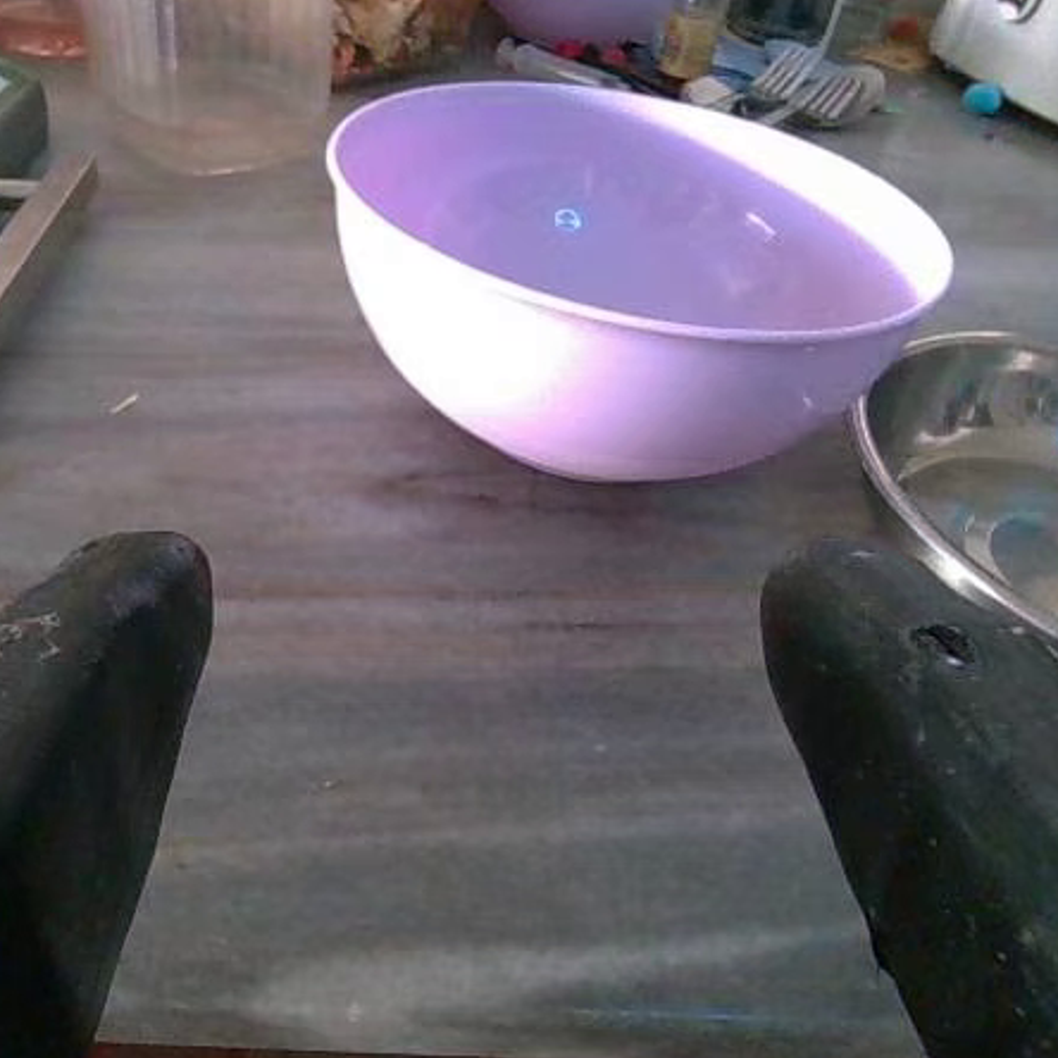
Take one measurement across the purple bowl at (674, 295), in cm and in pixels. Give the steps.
Actual size: about 11.3 cm
Edge pixels: (341, 251), (913, 327)
Size in the image = sqrt((913 - 341)^2 + (327 - 251)^2) = 577 px
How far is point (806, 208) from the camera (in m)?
0.249
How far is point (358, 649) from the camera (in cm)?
18.6
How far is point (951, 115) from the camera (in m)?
0.524
